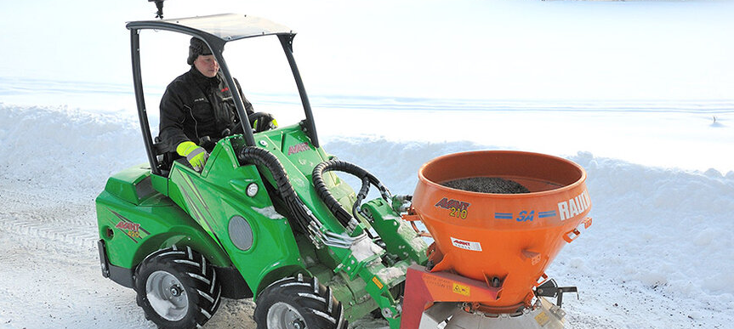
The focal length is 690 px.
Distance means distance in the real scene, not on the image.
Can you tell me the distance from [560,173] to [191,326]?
255 centimetres

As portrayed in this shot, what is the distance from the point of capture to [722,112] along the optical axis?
10.8 meters

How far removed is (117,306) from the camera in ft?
16.4

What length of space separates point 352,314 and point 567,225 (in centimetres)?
144

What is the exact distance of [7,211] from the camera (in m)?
6.80

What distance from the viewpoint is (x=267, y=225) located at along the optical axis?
410cm

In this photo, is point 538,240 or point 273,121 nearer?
point 538,240

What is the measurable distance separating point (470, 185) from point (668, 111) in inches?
329

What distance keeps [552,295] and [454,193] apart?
90 cm

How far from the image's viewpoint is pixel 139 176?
192 inches

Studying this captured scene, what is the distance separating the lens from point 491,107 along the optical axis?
11.7 metres

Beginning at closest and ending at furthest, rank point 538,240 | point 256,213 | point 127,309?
point 538,240 → point 256,213 → point 127,309

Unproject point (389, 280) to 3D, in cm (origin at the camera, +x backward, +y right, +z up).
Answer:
(-386, 12, -65)

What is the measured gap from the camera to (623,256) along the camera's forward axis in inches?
218

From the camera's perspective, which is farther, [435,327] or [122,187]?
[122,187]

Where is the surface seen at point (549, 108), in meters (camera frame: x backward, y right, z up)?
(-11.53, 3.00, 0.92)

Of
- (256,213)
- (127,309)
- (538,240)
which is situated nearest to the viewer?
(538,240)

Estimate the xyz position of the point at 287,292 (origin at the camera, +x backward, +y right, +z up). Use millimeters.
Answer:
(-3881, -449, -729)

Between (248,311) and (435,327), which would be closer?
(435,327)

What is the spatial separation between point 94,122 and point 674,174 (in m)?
6.44

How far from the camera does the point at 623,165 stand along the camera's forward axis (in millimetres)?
6253

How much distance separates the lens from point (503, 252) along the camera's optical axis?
3.23m

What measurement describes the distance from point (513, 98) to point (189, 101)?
8.61 metres
